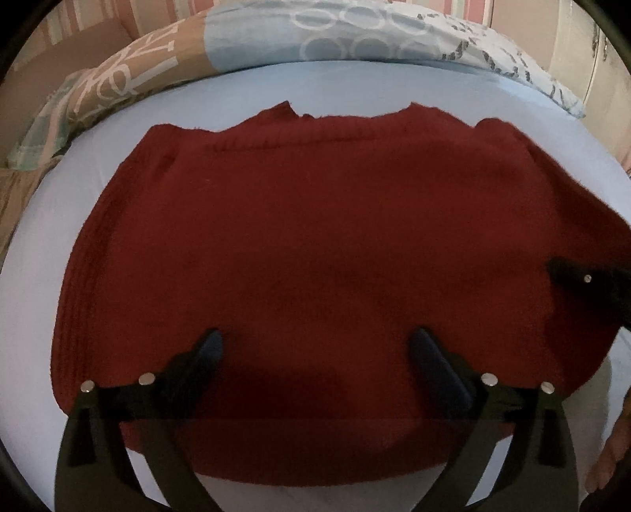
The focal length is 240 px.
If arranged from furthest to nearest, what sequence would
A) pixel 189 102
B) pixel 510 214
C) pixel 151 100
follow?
1. pixel 151 100
2. pixel 189 102
3. pixel 510 214

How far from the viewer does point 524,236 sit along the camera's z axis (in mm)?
110

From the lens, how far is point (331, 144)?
0.485 ft

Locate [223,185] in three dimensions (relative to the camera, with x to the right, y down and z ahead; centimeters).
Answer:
(-5.7, -4.5, 13.9)

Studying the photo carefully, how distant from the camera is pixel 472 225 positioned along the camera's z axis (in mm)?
117

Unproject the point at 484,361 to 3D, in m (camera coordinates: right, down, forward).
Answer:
(0.080, 0.049, 0.087)

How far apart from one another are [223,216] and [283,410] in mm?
103

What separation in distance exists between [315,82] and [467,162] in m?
0.266

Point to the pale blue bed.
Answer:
(32,276)

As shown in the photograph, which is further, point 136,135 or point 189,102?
point 189,102

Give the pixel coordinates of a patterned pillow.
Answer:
[355,35]

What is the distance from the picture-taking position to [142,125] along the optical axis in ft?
0.951

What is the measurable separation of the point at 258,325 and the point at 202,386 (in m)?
0.038

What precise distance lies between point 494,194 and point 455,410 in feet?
0.445

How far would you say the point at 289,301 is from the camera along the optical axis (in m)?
0.107

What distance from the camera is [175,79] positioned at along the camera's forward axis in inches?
14.57

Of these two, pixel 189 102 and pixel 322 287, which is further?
pixel 189 102

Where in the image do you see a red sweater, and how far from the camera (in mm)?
(307,252), 115 mm

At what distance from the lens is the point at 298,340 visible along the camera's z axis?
9.9 centimetres

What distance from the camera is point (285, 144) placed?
0.151 m
